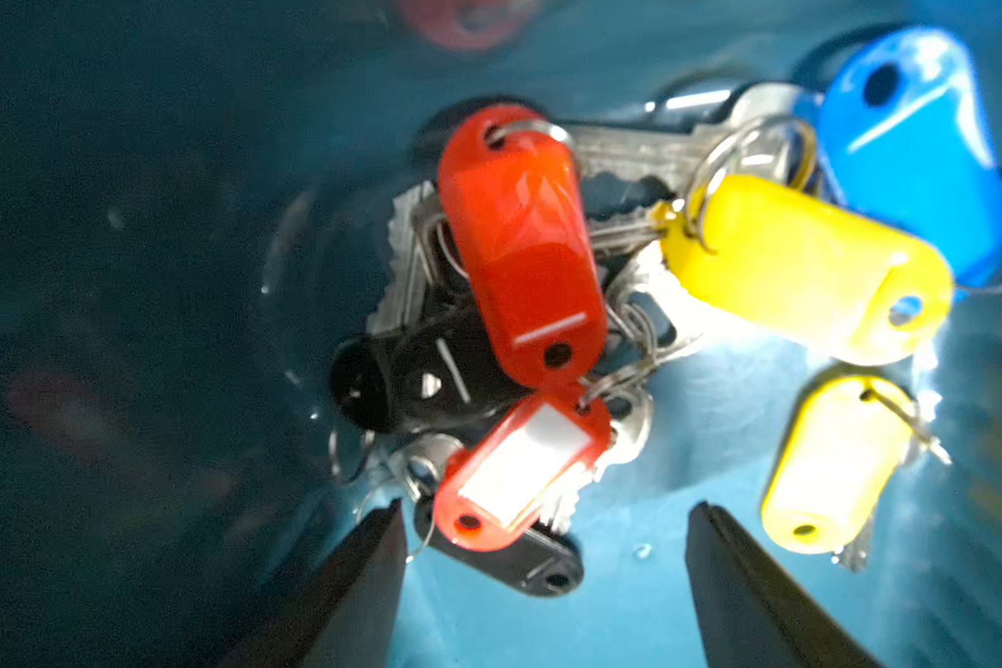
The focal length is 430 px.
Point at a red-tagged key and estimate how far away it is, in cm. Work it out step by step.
Location: (508, 187)
Edges: (483, 110), (574, 379)
Size in pixels = sqrt((574 - 483)^2 + (379 - 110)^2) = 284 px
True size ≈ 4.7 cm
Distance = focal length * true size / size in pixels = 430 * 4.7 / 284 = 7.1 cm
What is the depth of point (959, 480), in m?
0.09
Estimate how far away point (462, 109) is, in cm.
7.3
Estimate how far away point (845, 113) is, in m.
0.07
